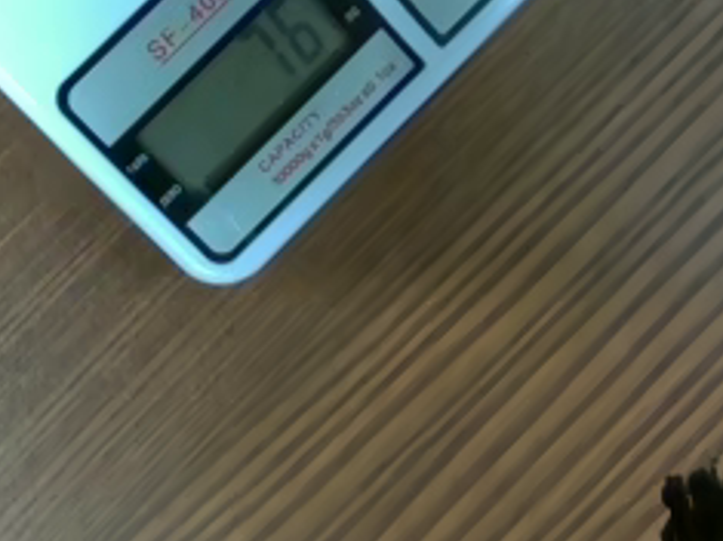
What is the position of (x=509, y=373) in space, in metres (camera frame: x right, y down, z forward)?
(0.037, 0.026, 0.269)

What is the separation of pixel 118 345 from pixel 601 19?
14.8 centimetres

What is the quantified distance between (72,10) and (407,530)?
155 millimetres

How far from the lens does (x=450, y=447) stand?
268mm

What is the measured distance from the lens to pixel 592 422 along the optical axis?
27.7 centimetres

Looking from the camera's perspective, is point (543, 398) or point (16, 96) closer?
point (16, 96)

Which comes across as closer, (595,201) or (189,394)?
(189,394)

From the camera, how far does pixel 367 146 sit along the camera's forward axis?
0.768 ft

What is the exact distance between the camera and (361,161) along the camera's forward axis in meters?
0.234

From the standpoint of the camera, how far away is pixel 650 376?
0.279m

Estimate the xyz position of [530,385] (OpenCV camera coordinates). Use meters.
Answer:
(0.043, 0.029, 0.271)

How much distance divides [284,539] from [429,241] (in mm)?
84

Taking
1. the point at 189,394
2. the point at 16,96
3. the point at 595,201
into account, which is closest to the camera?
the point at 16,96

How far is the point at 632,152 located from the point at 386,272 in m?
0.073

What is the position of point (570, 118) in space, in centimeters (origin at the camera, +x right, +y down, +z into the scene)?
(5.3, -4.0, 26.4)

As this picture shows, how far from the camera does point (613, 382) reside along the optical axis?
0.277 metres

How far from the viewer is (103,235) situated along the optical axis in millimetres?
237

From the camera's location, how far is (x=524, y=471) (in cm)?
27.4

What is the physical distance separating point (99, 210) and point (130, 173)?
0.024 meters

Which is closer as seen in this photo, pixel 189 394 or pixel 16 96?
pixel 16 96

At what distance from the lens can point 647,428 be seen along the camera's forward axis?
0.922ft

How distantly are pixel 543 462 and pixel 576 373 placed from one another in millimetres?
25

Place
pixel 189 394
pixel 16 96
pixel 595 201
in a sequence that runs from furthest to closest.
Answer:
pixel 595 201
pixel 189 394
pixel 16 96
